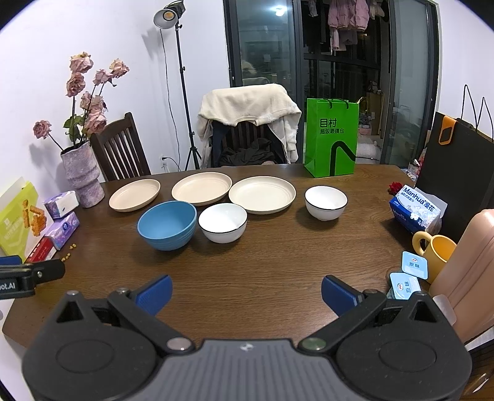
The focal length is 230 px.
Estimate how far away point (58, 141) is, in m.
0.632
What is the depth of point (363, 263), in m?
0.470
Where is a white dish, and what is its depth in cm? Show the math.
Position in the image: (261, 195)
Endpoints: (228, 195), (295, 195)
Size in the image = 295 - 228 = 67 px
Physical size ≈ 19.7 cm
Distance = focal length × physical size / size in the image = 230 × 19.7 / 67 = 67.6 cm
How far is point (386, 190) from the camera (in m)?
0.705
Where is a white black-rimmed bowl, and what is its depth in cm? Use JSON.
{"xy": [324, 209], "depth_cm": 53.5}
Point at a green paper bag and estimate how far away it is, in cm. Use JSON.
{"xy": [332, 120], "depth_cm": 66.8}
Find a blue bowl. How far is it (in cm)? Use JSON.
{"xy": [167, 226], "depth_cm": 58.2}
